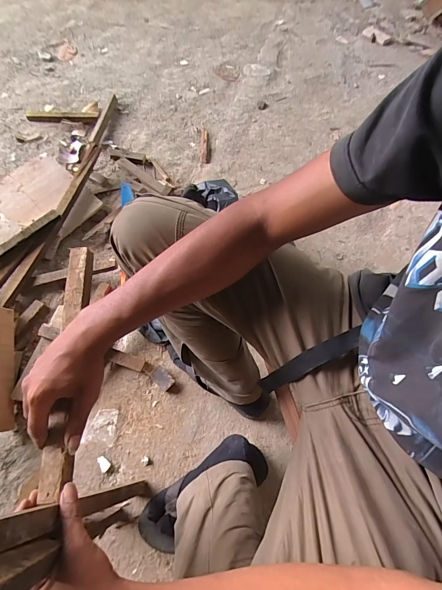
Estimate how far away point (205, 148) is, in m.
1.092
